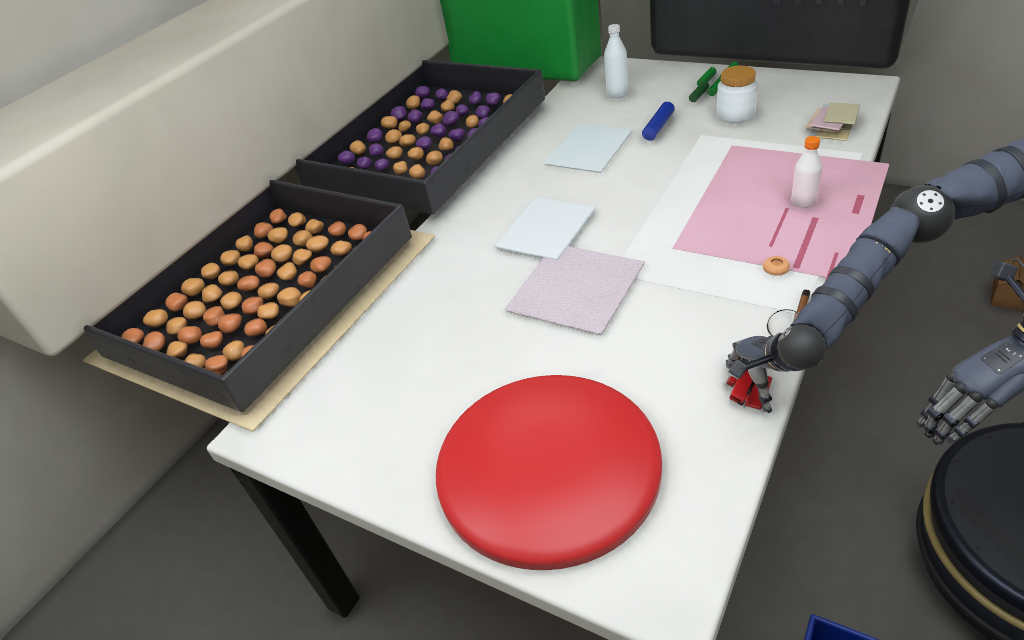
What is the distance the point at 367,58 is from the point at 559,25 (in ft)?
2.055

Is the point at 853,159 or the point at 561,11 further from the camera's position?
the point at 561,11

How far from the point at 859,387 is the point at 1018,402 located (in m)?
0.431

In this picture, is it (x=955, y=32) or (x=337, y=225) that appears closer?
(x=337, y=225)

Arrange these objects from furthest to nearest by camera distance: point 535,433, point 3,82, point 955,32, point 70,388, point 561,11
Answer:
1. point 955,32
2. point 561,11
3. point 70,388
4. point 3,82
5. point 535,433

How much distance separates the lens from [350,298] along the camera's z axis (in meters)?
1.716

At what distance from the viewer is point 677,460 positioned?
1.279 m

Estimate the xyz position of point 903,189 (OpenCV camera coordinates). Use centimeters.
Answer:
(161.4, -53.8, 296.6)

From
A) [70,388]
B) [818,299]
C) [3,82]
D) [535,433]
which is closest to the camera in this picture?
[818,299]

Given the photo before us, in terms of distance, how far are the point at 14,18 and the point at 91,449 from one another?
1208mm

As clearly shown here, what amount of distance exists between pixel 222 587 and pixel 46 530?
55.3 cm

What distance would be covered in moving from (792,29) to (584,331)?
1337mm

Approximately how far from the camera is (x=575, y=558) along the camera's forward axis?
1148 mm

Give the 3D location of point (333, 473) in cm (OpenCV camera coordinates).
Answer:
(-34.1, 29.3, 137.5)

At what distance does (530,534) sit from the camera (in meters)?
1.175

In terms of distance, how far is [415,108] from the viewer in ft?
7.809

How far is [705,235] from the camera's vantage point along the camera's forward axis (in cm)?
172.8

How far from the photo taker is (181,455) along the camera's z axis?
248.5 centimetres

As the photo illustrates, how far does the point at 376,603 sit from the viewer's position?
77.78 inches

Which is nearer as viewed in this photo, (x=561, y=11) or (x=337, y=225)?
(x=337, y=225)

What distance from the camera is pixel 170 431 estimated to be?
7.946 feet

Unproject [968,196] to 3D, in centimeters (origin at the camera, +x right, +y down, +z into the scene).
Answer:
(73.3, -19.8, 115.5)

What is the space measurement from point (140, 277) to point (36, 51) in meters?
0.648
